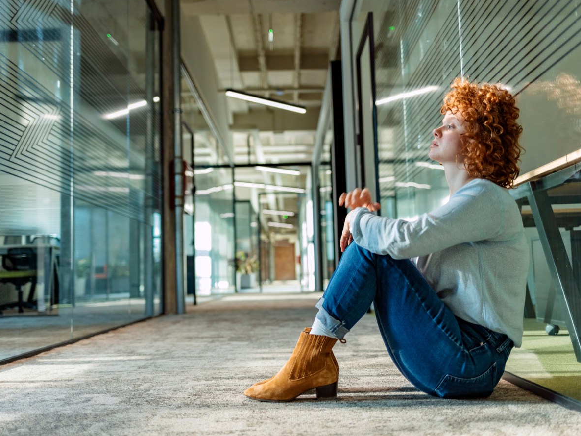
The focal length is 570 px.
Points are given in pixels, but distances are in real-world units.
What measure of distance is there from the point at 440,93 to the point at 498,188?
4.24 ft

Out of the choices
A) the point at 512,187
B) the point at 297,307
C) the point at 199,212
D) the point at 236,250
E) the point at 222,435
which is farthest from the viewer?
the point at 236,250

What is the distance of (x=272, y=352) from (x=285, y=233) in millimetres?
24915

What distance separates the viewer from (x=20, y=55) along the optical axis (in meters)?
2.77

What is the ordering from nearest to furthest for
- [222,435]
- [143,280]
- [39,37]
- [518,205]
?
[222,435], [518,205], [39,37], [143,280]

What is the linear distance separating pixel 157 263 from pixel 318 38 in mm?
5400

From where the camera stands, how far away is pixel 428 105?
9.46ft

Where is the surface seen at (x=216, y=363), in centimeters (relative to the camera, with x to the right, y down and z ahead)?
(-31, 62, 242)

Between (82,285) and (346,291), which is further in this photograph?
(82,285)

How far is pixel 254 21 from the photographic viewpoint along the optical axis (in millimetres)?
8430

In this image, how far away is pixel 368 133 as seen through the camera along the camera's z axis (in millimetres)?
5320

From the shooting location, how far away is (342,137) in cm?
652

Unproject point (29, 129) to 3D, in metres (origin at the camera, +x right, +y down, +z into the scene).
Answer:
(-1.31, -0.45, 2.88)

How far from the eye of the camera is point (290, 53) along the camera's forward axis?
32.7 ft

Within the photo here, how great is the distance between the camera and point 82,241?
11.5 feet

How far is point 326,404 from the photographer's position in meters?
1.55

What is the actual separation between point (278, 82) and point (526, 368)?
9936mm

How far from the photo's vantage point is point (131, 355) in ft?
9.01

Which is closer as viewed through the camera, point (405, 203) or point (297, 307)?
point (405, 203)

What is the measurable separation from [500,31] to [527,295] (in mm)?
861

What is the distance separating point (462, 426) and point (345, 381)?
675 millimetres

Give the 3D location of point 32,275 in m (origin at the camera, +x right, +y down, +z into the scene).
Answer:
(-1.29, 0.29, 2.86)

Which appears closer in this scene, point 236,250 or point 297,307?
point 297,307
